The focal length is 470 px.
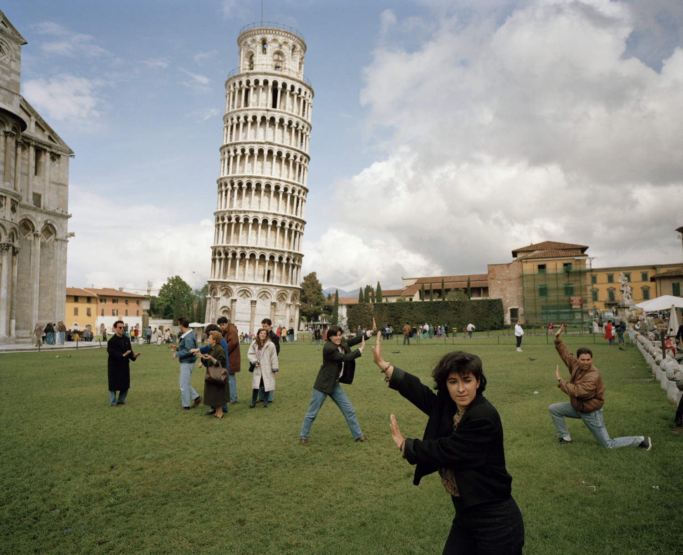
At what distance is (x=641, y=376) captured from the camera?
13828 mm

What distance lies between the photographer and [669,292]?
69.0 meters

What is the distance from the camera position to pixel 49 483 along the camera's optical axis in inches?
235

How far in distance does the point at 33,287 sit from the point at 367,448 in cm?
3906

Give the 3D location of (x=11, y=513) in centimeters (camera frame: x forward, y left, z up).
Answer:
(509, 357, -255)

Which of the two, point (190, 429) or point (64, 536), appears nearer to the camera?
point (64, 536)

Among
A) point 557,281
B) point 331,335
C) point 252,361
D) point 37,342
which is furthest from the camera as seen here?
point 557,281

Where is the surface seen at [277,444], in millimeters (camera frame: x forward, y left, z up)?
(7738, 1060, -2737)

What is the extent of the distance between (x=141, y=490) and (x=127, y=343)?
6.11m

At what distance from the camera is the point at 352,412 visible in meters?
7.80

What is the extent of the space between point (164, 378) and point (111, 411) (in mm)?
5693

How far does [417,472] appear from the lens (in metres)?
2.89

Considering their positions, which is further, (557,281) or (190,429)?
(557,281)

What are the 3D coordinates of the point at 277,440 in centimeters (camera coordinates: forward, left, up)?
(793, 109, -275)

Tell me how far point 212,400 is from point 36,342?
3132 centimetres

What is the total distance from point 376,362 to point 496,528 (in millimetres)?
1252

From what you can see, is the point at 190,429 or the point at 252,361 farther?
the point at 252,361

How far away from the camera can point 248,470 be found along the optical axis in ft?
21.3

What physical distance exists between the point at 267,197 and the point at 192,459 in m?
56.8

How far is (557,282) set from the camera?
5188 centimetres

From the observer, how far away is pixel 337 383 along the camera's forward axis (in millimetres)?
7793

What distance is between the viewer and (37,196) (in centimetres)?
3981

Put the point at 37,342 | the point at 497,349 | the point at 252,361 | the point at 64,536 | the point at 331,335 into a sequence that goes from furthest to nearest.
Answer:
the point at 37,342 → the point at 497,349 → the point at 252,361 → the point at 331,335 → the point at 64,536
